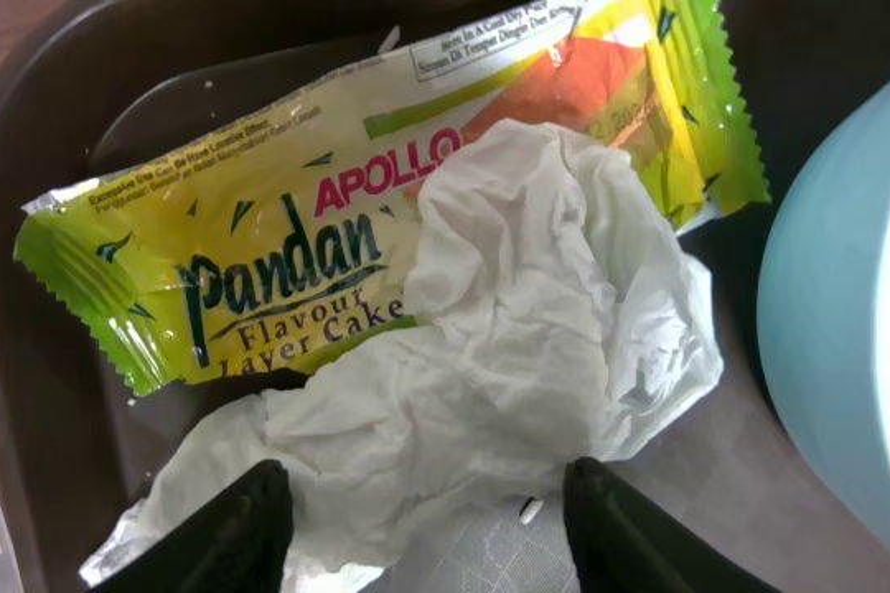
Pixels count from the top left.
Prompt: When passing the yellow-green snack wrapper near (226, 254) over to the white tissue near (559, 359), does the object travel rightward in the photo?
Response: yes

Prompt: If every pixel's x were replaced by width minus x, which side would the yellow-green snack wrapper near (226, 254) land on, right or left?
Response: right

